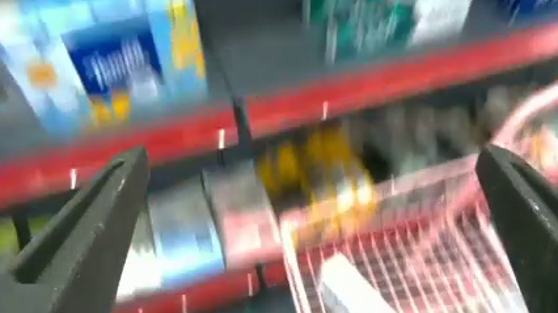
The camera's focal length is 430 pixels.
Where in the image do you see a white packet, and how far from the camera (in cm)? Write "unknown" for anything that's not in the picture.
column 371, row 312, 63 cm
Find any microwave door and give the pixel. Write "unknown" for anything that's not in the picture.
unknown
